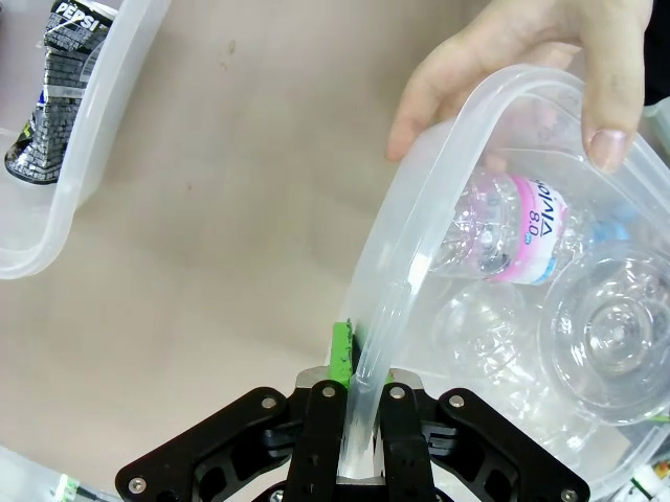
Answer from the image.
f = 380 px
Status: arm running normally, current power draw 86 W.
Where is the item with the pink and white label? It is inside the clear container on the right.
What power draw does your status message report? 86 W
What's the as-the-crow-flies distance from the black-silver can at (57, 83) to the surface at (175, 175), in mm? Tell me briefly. Looks like 99 mm.
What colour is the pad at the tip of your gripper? Bright green
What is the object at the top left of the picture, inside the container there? A crushed Pepsi can
